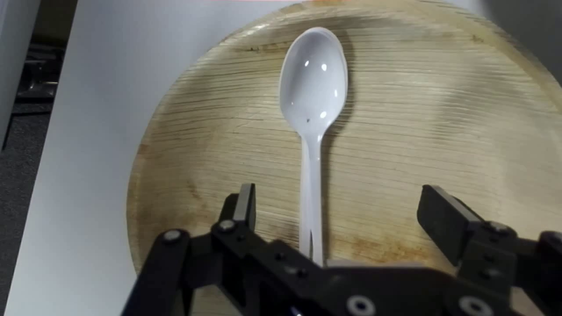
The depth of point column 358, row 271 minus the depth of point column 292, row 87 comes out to -8.5 centimeters.
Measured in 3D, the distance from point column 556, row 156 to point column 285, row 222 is 14.7 centimeters.
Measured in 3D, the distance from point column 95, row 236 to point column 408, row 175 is 27.1 centimeters.
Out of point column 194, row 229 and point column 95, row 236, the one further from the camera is point column 95, row 236.
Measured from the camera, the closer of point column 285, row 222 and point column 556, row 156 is point column 556, row 156.
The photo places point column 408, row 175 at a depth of 18.3 centimeters.
